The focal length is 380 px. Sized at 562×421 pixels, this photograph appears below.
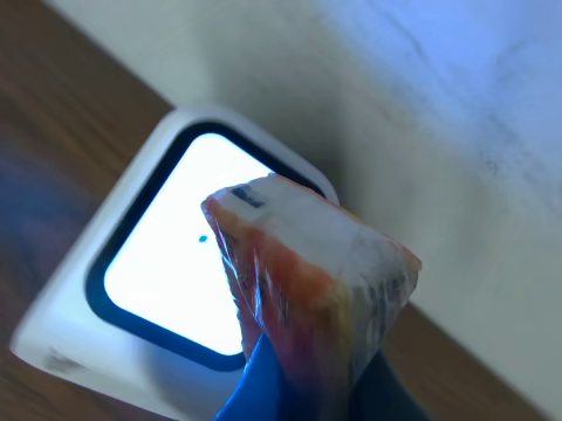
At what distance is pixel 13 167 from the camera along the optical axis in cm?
19.3

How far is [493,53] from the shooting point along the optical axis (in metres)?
0.143

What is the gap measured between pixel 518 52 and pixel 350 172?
4.22 inches

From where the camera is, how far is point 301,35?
177mm

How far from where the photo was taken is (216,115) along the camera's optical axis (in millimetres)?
129

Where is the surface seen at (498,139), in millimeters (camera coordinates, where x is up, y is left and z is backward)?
(32, -100, -167)

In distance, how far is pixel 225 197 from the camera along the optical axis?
0.312 feet

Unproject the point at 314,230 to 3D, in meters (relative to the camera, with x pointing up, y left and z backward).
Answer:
(-0.004, -0.007, -0.081)

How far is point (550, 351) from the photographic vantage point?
0.870ft

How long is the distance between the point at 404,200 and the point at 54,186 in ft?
0.621

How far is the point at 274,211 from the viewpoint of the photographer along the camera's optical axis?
88 mm

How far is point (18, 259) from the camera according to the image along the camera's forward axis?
7.23 inches

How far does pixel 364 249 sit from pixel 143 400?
0.412 feet

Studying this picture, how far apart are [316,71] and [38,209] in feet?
0.501

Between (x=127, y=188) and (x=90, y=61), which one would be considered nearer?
(x=127, y=188)

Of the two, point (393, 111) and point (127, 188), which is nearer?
point (127, 188)

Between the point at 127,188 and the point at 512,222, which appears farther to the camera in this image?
the point at 512,222
